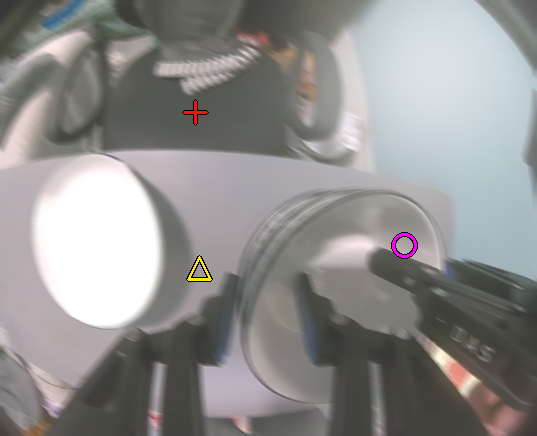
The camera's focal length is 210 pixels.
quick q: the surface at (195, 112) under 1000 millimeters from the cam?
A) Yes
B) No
A
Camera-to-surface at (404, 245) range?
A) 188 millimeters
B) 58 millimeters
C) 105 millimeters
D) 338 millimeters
C
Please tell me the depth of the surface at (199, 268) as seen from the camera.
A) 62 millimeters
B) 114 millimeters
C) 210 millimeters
C
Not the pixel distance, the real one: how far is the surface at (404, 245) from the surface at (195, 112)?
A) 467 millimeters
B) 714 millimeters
A
